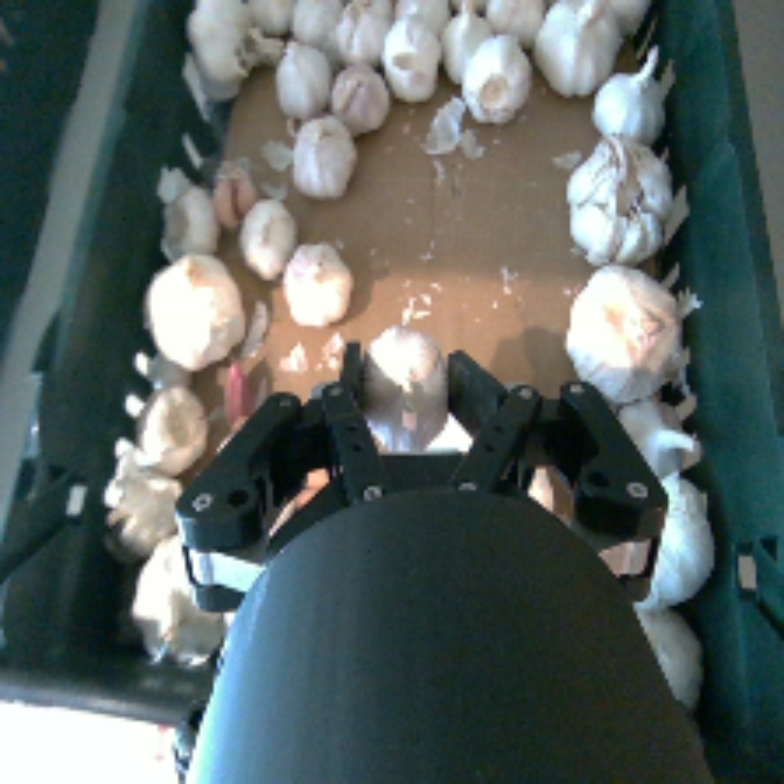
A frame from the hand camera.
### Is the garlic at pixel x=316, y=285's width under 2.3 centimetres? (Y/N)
N.

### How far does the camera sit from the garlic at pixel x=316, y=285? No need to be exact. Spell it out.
Twenty-seven centimetres.

